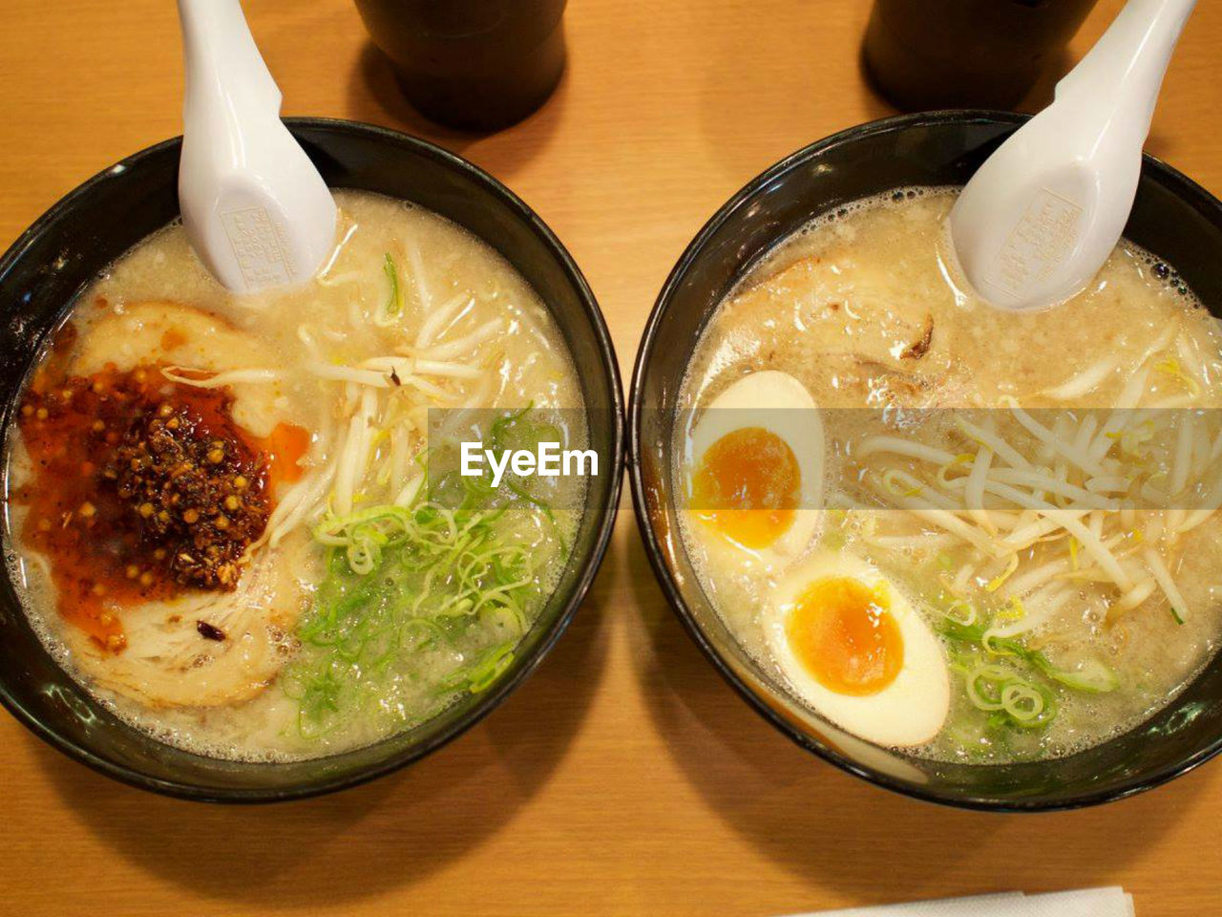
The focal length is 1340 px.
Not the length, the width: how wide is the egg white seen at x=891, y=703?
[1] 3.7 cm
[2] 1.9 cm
1
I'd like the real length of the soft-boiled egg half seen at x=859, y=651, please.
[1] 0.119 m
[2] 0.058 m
2
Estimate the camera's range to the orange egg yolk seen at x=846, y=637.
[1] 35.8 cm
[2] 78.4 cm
1
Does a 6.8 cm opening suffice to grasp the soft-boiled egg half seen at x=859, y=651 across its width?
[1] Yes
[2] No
1
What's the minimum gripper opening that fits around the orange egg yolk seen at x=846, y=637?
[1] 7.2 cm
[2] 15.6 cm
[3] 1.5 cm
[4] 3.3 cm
4
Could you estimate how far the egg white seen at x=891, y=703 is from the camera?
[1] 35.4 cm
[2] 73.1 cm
1
